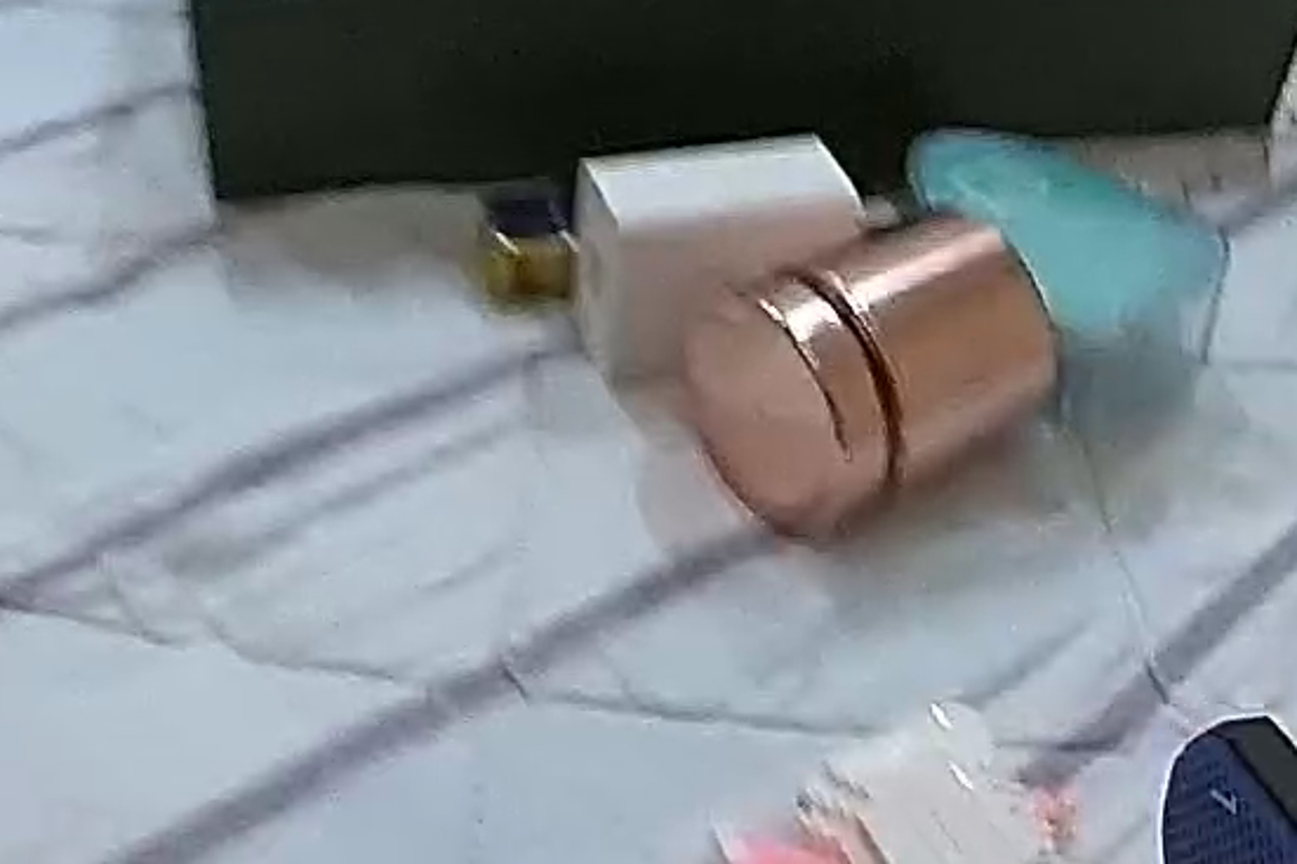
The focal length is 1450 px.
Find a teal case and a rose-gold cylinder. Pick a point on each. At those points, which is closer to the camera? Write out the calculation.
Teal case: at (1105, 236), depth ≈ 27.5 cm
Rose-gold cylinder: at (872, 370), depth ≈ 23.4 cm
Depths: 23.4 < 27.5
Closer: rose-gold cylinder
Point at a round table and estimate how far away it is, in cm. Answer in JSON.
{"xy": [208, 646], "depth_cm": 22.8}
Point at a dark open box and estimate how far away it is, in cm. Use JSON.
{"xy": [728, 85], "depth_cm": 31.9}
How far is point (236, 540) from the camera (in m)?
0.245
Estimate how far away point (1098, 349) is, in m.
0.256
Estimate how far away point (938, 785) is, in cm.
18.9
